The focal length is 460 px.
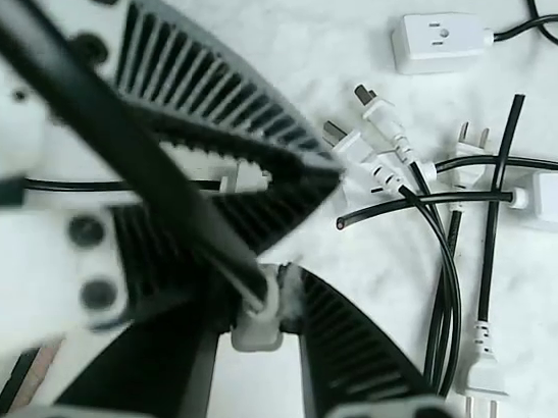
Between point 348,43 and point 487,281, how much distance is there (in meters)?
0.169

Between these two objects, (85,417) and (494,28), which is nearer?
(85,417)

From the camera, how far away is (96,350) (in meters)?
0.237

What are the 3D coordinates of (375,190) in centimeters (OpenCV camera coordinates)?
(5.2, -1.0, 25.0)

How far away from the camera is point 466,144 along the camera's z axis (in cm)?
28.0

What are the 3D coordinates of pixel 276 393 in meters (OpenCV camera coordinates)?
(-0.001, 0.093, 0.235)

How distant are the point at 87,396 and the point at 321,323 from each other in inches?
2.04

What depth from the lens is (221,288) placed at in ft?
0.392

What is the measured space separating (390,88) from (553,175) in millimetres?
104

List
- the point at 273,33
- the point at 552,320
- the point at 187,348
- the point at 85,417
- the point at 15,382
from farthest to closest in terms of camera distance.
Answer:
1. the point at 273,33
2. the point at 552,320
3. the point at 15,382
4. the point at 187,348
5. the point at 85,417

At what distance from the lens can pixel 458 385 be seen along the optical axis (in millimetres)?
242

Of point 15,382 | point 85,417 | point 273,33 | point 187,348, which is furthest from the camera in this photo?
point 273,33

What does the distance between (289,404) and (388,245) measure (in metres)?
0.100

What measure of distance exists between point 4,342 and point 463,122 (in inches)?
10.79

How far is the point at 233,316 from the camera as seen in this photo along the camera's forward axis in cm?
12.0

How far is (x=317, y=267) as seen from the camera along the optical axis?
0.255m

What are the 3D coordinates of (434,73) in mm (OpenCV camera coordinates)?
(98, -85, 296)

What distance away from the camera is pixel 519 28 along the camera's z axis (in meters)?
0.304

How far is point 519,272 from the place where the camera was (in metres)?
0.261

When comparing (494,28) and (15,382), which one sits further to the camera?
(494,28)

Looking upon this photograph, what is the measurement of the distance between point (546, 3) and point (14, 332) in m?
0.366

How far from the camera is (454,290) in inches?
9.50

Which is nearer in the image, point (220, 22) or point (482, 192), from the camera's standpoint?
point (482, 192)
